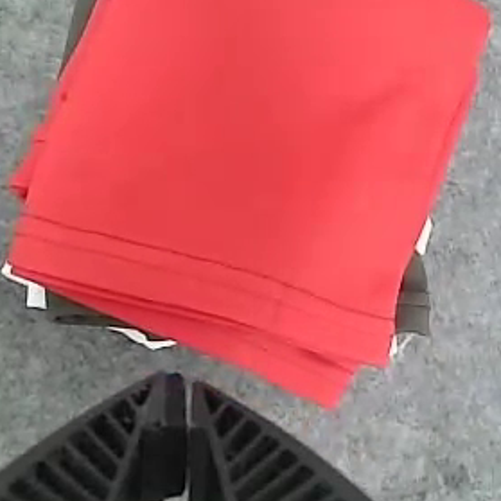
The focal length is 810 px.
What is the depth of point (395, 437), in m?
0.361
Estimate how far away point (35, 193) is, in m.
0.272
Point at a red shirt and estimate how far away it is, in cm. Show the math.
Position in the image: (252, 142)
Endpoints: (71, 53), (445, 175)
Size in the image = sqrt((445 - 71)**2 + (175 - 53)**2) = 393 px
True size ~ 15.0 cm
Distance = focal length * true size / size in the image = 810 * 15.0 / 393 = 30.9 cm
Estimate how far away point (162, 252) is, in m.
0.272
